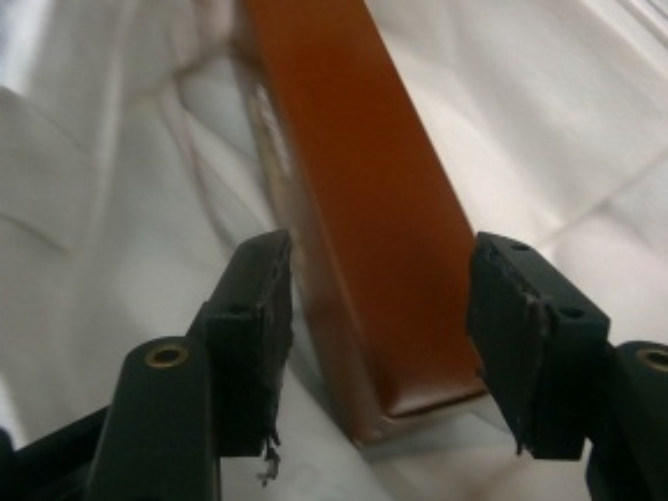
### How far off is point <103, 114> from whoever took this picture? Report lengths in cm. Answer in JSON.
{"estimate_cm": 13.3}

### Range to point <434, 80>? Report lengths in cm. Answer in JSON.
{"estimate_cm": 24.5}

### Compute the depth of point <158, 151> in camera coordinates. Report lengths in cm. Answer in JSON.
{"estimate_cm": 19.2}

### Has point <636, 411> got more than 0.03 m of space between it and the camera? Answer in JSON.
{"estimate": true}

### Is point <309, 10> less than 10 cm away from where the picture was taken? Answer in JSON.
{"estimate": false}

